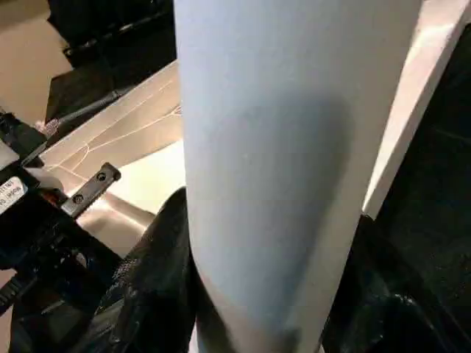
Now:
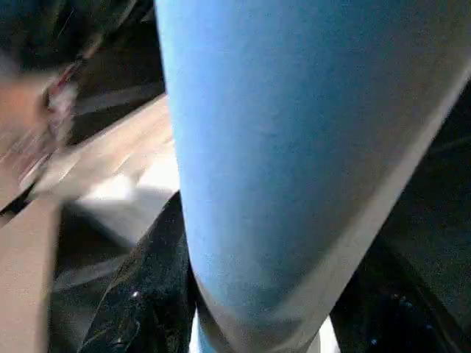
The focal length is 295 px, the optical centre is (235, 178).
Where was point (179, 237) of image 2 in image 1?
on the gripper
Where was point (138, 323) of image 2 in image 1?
on the gripper
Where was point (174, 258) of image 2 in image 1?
on the gripper
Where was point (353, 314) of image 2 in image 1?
on the gripper
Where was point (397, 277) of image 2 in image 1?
on the gripper
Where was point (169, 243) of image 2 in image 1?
on the gripper
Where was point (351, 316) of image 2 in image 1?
on the gripper
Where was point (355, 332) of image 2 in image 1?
on the gripper
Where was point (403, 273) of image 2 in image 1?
on the gripper
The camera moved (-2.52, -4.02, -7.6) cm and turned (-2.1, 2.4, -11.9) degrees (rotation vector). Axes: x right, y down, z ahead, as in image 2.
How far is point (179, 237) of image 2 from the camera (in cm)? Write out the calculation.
Match in image 1: it moves with the camera, so can't triangulate
Depth by eye ≈ 7.2 cm
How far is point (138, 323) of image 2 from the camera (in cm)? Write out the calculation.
Match in image 1: it moves with the camera, so can't triangulate
Depth by eye ≈ 5.3 cm
